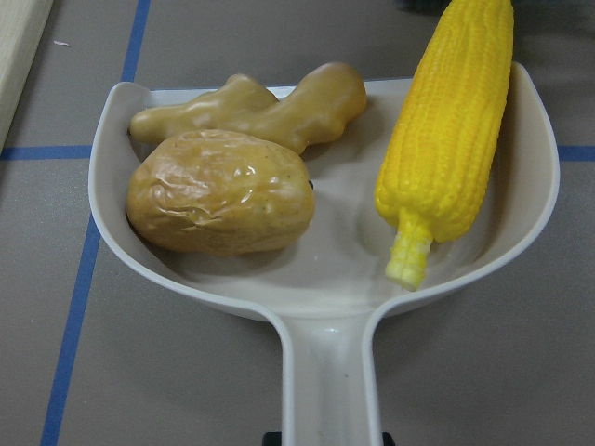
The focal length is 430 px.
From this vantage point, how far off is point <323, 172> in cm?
23.4 cm.
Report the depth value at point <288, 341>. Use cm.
It's roughly 13.9 cm from the lens.
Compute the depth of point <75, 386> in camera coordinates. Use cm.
Looks like 24.3 cm.
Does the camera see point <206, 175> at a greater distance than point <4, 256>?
No
